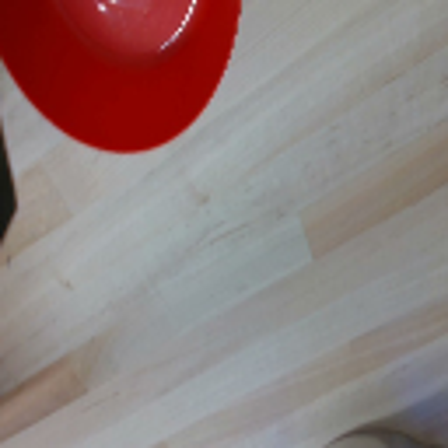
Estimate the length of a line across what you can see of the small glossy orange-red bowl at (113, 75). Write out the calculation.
Real span: about 9.6 cm
Opposite edges: (15, 77), (218, 77)
Apparent span = 218 - 15 = 203 px
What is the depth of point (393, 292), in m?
0.32
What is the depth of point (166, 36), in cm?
23.8
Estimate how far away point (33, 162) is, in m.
0.27
